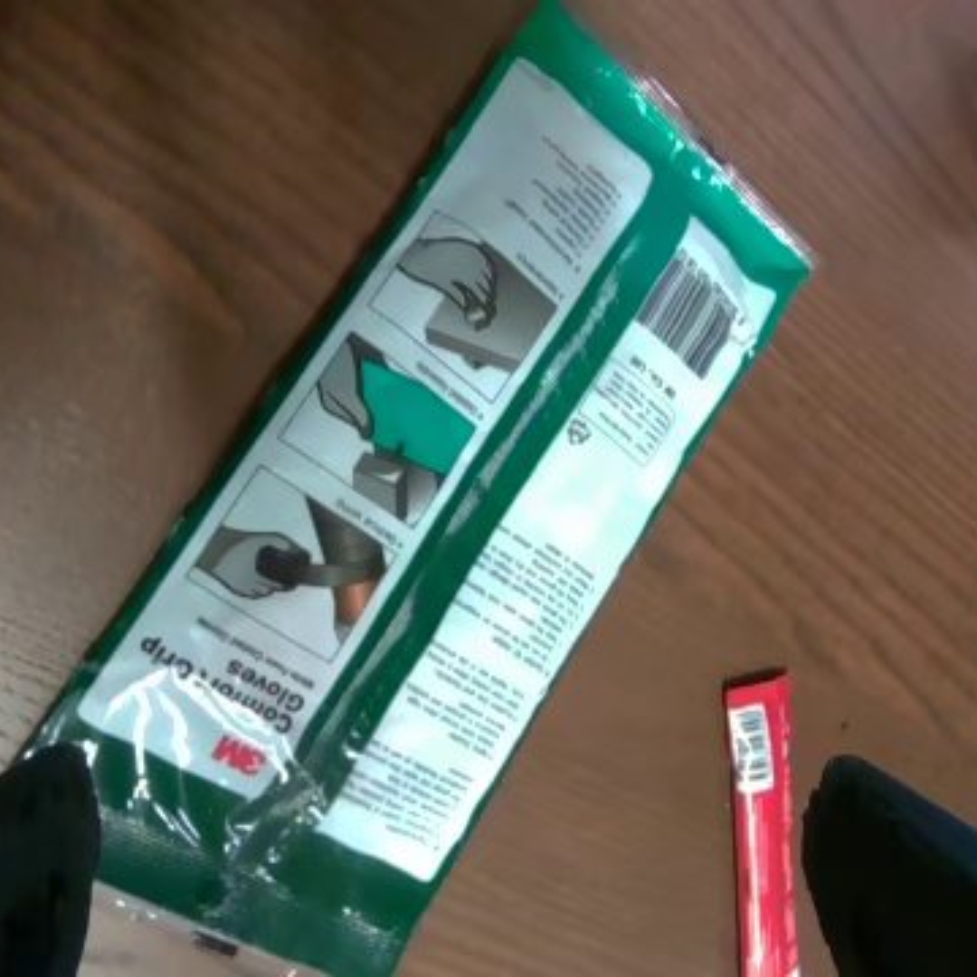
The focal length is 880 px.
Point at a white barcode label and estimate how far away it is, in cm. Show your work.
Pixel: (755, 769)
Endpoints: (748, 706), (756, 790)
Span in pixels = sqrt((756 - 748)^2 + (790 - 706)^2) = 84 px
Physical span ≈ 3.4 cm
Depth = focal length * physical span / span in pixels = 880 * 3.4 / 84 = 35.6 cm
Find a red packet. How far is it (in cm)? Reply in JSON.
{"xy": [755, 701], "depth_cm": 34.2}
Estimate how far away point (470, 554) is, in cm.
28.3
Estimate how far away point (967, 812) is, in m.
0.402
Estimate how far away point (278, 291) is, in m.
0.266
